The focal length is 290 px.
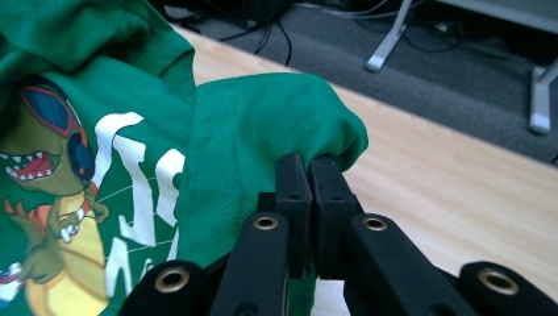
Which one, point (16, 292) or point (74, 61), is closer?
point (74, 61)

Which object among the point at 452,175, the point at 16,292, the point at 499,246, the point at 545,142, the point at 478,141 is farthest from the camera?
the point at 545,142

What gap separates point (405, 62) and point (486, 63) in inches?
16.76

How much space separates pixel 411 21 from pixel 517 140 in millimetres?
909

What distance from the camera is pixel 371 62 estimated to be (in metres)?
1.367

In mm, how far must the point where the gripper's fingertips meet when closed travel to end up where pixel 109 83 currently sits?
121

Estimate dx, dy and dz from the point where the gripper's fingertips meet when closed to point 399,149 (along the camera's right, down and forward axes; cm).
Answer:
(12.3, -1.9, 19.8)

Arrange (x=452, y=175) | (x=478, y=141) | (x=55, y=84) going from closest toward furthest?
(x=55, y=84), (x=452, y=175), (x=478, y=141)

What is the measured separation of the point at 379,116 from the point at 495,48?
1.703 m

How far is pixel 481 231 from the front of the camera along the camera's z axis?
25.6 centimetres

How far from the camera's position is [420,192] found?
0.279 m

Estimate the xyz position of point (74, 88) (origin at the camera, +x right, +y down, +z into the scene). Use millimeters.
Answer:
(-110, -38, 153)

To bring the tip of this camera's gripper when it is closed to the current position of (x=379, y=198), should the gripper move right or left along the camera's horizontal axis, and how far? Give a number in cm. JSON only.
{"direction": "right", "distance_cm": 8.9}

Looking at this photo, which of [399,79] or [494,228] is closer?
[494,228]

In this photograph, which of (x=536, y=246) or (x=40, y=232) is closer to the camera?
(x=40, y=232)

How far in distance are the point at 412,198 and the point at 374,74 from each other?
1220 millimetres

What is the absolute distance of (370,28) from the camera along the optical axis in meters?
1.617

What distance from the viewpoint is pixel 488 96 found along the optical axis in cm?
129.6

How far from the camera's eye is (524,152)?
109.9 cm

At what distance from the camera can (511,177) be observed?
0.292 meters

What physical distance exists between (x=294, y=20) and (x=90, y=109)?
1688 mm

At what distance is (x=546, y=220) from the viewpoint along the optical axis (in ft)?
0.869

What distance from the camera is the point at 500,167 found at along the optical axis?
0.981ft

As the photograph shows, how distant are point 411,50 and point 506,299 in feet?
5.587

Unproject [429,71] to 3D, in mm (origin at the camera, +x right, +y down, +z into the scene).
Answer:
(747, -428, 1395)

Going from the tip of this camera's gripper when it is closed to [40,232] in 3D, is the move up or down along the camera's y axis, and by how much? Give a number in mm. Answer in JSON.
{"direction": "down", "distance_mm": 43}

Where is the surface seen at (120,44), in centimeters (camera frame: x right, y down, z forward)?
(-9.8, -7.1, 17.6)
